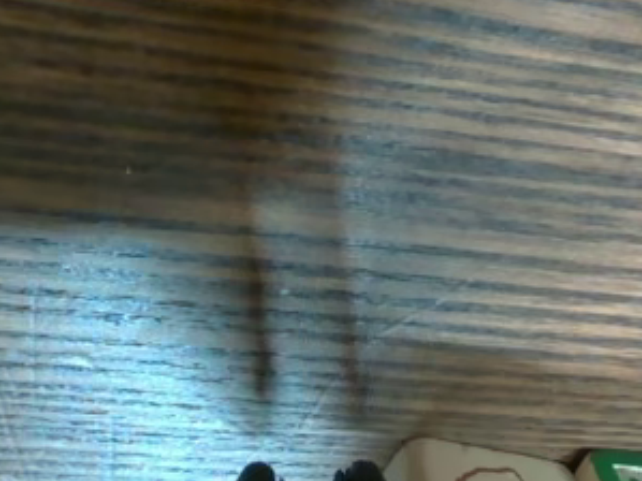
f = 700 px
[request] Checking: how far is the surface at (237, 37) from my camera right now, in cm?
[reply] Looks like 6.8 cm.
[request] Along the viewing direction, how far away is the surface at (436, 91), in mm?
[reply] The surface at (436, 91) sits about 74 mm away.
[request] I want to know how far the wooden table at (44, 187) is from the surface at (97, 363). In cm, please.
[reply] 2.7 cm
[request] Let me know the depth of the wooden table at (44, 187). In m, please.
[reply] 0.075 m.
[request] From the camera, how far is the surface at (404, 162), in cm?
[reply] Approximately 7.8 cm.
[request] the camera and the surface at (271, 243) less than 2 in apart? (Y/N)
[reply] N.
